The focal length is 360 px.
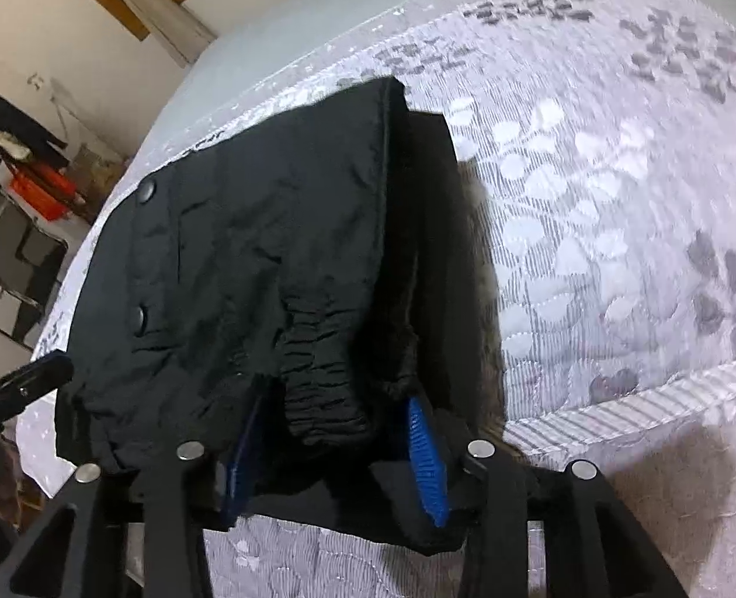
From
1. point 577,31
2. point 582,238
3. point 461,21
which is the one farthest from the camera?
point 461,21

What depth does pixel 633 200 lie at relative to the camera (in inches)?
5.68

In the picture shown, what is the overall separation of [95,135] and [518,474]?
118.50 inches

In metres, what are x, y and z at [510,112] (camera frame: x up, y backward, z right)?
(0.129, -0.215, 0.103)

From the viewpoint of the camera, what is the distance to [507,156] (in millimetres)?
200

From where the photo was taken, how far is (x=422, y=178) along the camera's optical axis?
15.7 cm

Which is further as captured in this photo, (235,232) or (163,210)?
(163,210)

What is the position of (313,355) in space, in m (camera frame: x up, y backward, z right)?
(-0.018, -0.113, -0.017)

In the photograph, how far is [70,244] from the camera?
5.624 feet

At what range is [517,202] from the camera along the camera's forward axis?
7.19 inches

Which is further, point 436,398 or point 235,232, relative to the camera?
point 235,232

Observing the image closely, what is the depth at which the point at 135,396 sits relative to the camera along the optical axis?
0.166 meters

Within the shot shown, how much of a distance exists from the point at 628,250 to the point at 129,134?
2976 millimetres

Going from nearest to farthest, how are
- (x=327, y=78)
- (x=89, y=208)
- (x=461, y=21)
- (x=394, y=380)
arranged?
(x=394, y=380)
(x=461, y=21)
(x=327, y=78)
(x=89, y=208)

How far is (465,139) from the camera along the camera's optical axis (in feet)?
0.736

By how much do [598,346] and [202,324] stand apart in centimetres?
18.2

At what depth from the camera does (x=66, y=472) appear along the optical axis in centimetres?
29.4

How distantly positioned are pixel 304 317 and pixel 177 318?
86 mm

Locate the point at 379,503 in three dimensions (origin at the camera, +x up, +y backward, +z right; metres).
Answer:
(-0.077, -0.121, 0.006)

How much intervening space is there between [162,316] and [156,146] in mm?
831

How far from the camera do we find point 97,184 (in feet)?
5.985

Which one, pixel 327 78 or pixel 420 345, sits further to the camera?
pixel 327 78

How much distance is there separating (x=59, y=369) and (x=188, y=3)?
2221 millimetres
